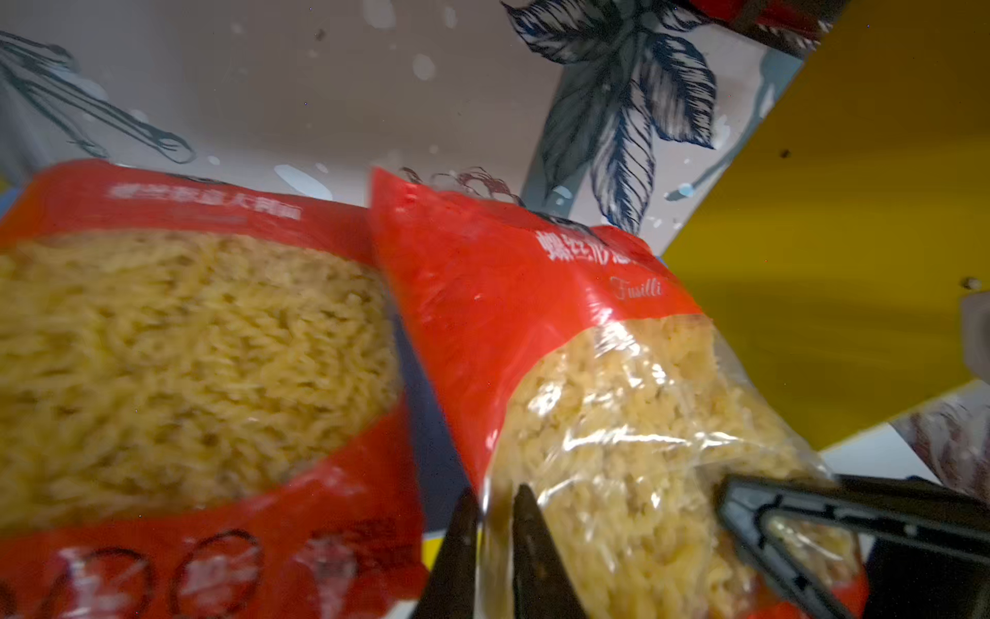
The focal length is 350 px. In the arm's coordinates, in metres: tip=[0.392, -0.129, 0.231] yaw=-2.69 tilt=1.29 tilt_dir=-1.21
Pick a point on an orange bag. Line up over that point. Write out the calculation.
Orange bag: pixel (311, 549)
Spot straight below the gripper: (493, 498)
Offset right in the picture ≈ -0.047 m
Offset up in the picture ≈ -0.005 m
Picture right, in the arm's axes = (cos(yaw), sin(yaw)) = (cos(-2.69), sin(-2.69)) = (-0.900, -0.436)
Picture up, in the arm's axes = (-sin(yaw), cos(yaw)) = (0.436, -0.900)
Move = offset right · picture right + offset up · picture up = -0.047 · (-0.900, -0.436) + (-0.005) · (0.436, -0.900) = (0.040, 0.025) m
Target = tip + move = (0.392, -0.129) + (0.040, 0.025) = (0.432, -0.104) m
Length of the move = √(0.040² + 0.025²) = 0.047 m
Lined up before moving (within 0.02 m)? 0.047 ≥ 0.02, so no
